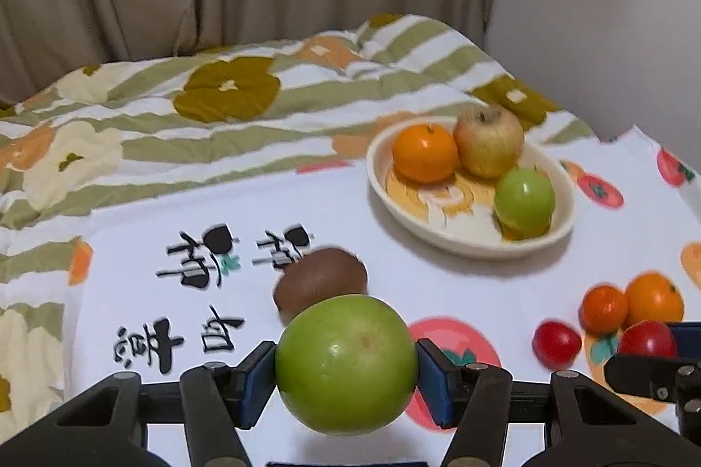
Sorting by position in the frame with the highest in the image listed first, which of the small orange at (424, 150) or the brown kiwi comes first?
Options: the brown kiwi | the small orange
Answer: the small orange
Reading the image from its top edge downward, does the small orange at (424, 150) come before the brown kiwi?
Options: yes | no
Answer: yes
